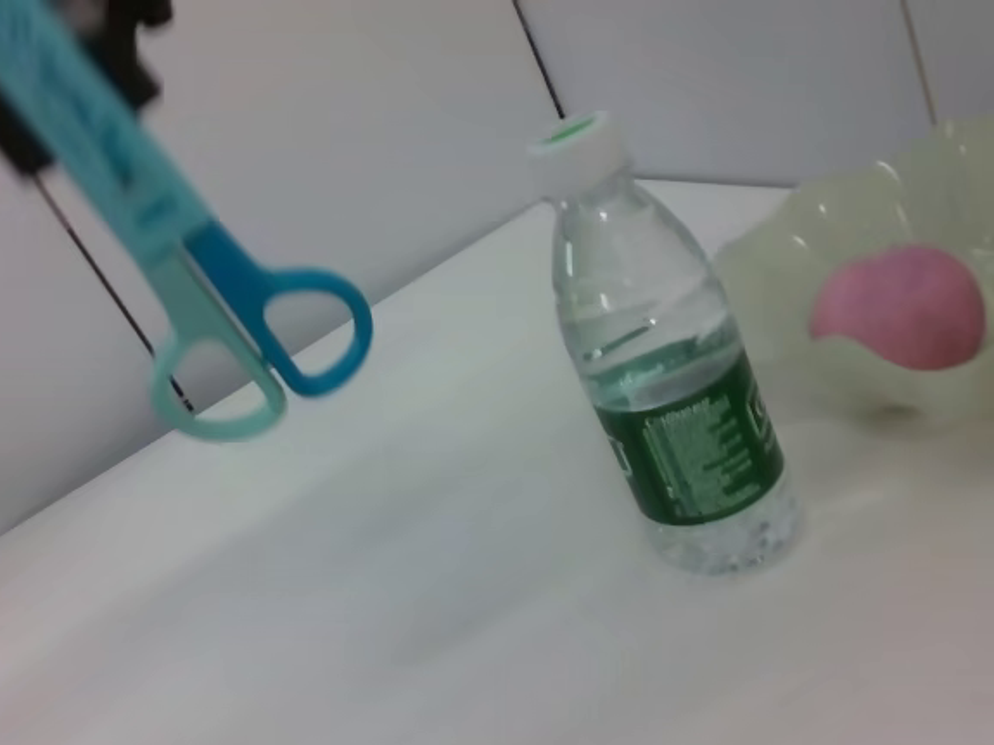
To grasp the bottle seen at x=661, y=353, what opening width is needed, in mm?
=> The physical width of the bottle seen at x=661, y=353 comes out to 58 millimeters.
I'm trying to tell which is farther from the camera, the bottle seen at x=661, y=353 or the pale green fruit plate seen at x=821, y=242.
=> Between the bottle seen at x=661, y=353 and the pale green fruit plate seen at x=821, y=242, the one lying at greater depth is the pale green fruit plate.
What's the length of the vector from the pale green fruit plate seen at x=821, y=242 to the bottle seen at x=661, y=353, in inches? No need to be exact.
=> Measured point to point, the pale green fruit plate seen at x=821, y=242 and the bottle seen at x=661, y=353 are 9 inches apart.
